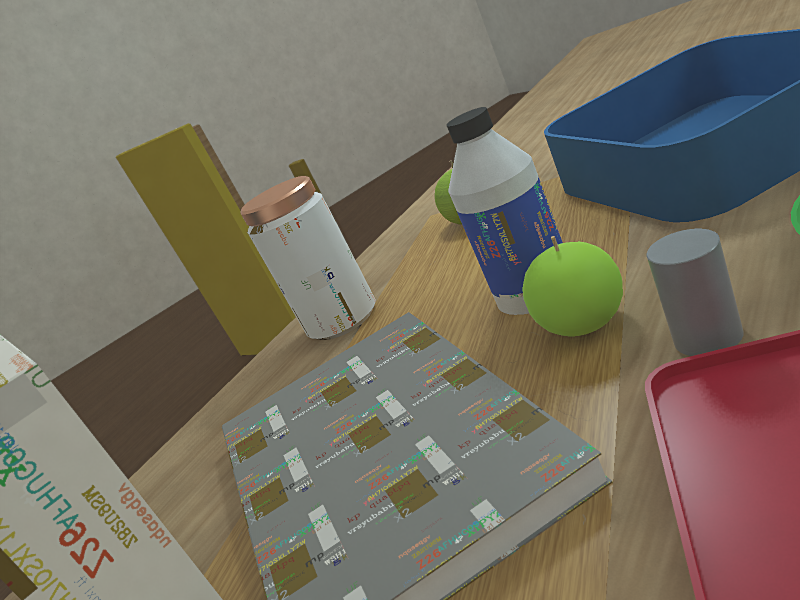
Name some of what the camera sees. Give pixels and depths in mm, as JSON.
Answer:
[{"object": "jar", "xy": [309, 258], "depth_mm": 566}, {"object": "book", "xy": [400, 472], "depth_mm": 364}]

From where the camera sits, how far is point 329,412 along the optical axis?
17.83 inches

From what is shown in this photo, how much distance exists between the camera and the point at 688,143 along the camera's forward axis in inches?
18.82

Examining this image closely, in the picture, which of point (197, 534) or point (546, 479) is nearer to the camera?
point (546, 479)

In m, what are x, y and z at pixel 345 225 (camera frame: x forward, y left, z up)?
(3.723, 0.306, 0.418)

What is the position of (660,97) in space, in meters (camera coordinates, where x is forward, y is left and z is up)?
(0.698, -0.274, 0.213)

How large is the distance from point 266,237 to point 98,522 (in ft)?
1.035

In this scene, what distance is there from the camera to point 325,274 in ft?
1.885

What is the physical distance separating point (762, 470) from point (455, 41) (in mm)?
4673

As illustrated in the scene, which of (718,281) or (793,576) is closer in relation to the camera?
(793,576)

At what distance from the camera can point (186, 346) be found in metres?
3.099

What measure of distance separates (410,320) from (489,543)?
24.0cm

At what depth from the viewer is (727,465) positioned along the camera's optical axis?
0.973 ft

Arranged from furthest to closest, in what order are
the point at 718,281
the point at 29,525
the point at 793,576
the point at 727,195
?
the point at 727,195 → the point at 718,281 → the point at 29,525 → the point at 793,576

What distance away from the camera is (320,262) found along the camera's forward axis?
0.570 metres

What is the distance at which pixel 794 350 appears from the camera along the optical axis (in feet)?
1.116

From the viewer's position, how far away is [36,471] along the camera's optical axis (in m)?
0.265

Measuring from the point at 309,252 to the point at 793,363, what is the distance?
14.43 inches
